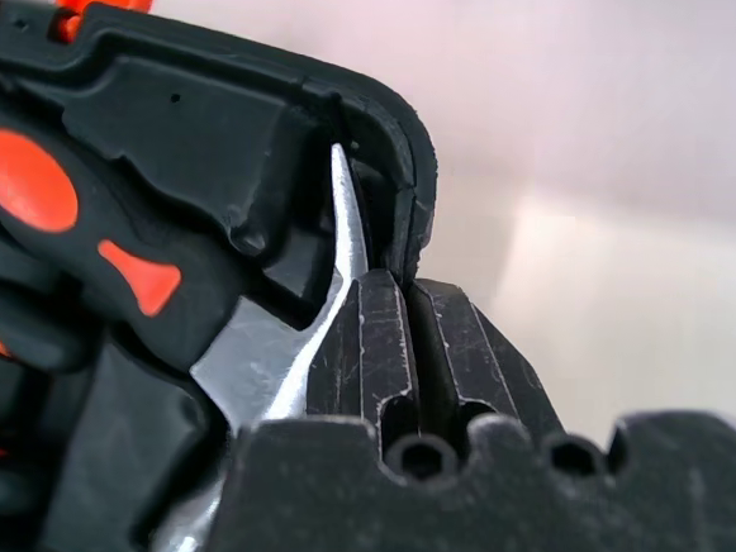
the hammer at pixel (265, 355) to pixel (123, 439) straight line	39 millimetres
camera depth of the hammer at pixel (265, 355)	103 millimetres
pixel (90, 263) camera range	119 millimetres
